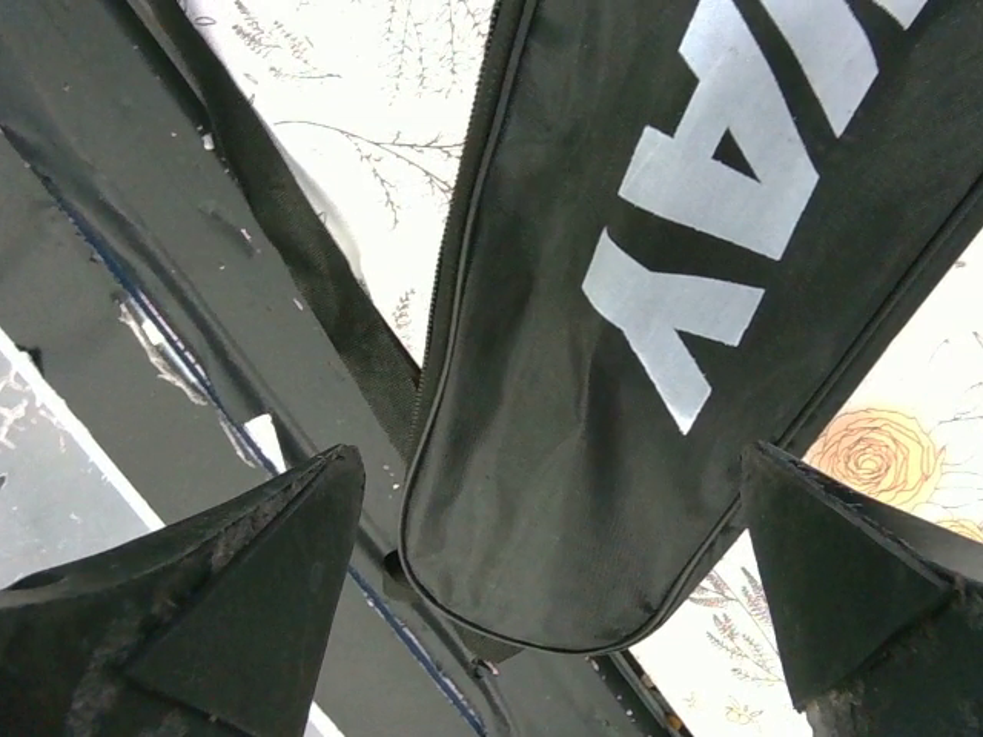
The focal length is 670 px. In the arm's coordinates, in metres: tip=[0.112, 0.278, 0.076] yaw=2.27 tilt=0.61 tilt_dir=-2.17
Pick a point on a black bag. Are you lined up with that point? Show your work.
Black bag: at (744, 165)
Spot straight below the gripper: (591, 372)
Gap right in the picture ≈ 0.043 m
Gap up in the picture ≈ 0.063 m
Picture right, in the arm's axes = (cos(yaw), sin(yaw)) = (cos(2.27), sin(2.27)) = (-0.644, 0.765)
Picture up, in the arm's axes = (-sin(yaw), cos(yaw)) = (-0.765, -0.644)
Move = gap right × picture right + gap up × picture up = 0.043 × (-0.644, 0.765) + 0.063 × (-0.765, -0.644) = (-0.076, -0.008) m
Target = tip + move = (0.112, 0.278) + (-0.076, -0.008) = (0.036, 0.270) m
Distance to move = √((-0.076)² + (-0.008)²) = 0.076 m
Lined up (within 0.02 m)? 0.076 ≥ 0.02, so no
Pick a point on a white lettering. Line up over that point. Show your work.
White lettering: at (653, 303)
Spot straight below the gripper: (591, 372)
Gap right in the picture ≈ 0.019 m
Gap up in the picture ≈ 0.024 m
Picture right, in the arm's axes = (cos(yaw), sin(yaw)) = (cos(2.27), sin(2.27)) = (-0.644, 0.765)
Picture up, in the arm's axes = (-sin(yaw), cos(yaw)) = (-0.765, -0.644)
Move = gap right × picture right + gap up × picture up = 0.019 × (-0.644, 0.765) + 0.024 × (-0.765, -0.644) = (-0.031, -0.001) m
Target = tip + move = (0.112, 0.278) + (-0.031, -0.001) = (0.081, 0.277) m
Distance to move = √((-0.031)² + (-0.001)²) = 0.031 m
Lined up before moving (within 0.02 m)? 0.031 ≥ 0.02, so no
